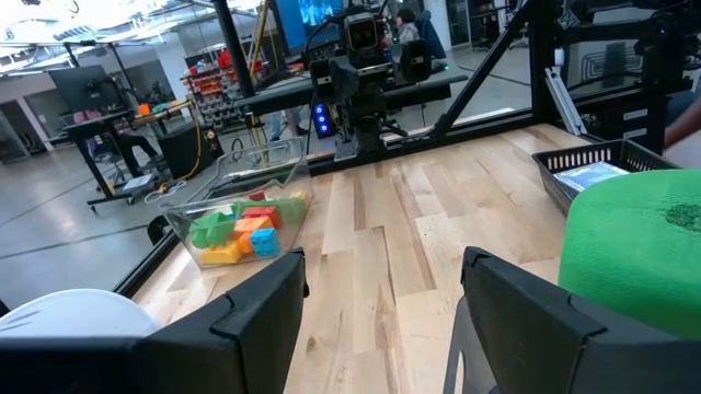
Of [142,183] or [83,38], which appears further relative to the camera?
[83,38]

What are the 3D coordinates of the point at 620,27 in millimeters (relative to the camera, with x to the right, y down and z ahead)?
(512, -331, 674)

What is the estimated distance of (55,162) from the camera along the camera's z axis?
212.20 inches

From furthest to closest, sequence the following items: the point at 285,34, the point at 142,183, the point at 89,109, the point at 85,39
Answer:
the point at 85,39, the point at 142,183, the point at 89,109, the point at 285,34

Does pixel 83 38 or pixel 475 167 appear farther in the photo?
pixel 83 38

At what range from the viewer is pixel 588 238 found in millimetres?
118

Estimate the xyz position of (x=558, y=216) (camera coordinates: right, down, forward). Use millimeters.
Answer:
(242, 19, 418)

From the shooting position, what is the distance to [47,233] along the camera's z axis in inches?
147.18

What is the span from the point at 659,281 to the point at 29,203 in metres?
6.433

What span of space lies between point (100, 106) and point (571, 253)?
4527 millimetres

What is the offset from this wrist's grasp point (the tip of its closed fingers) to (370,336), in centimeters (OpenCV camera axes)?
(0.5, 10.4, 21.0)

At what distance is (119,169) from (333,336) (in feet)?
15.625

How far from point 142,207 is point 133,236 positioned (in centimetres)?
79.0

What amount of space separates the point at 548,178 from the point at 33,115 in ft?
21.551

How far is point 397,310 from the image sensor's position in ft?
1.123

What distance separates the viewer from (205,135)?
463.0 centimetres

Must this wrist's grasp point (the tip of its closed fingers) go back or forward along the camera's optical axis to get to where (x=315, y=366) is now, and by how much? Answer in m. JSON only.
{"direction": "forward", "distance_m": 0.196}

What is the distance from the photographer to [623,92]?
70.3 centimetres

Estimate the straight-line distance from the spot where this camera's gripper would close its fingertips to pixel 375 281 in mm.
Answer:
292

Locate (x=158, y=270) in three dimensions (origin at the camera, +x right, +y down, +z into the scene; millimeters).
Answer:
(-301, 109, 543)

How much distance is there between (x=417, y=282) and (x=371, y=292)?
0.162ft

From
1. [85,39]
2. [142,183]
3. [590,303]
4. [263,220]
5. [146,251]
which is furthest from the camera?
[85,39]

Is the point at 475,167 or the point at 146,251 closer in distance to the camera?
the point at 475,167

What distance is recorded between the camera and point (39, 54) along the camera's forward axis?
4.469m

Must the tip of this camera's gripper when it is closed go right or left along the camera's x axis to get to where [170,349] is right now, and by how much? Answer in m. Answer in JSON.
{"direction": "left", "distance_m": 0.031}

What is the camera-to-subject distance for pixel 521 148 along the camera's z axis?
2.084 ft

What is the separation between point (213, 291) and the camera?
1.482ft
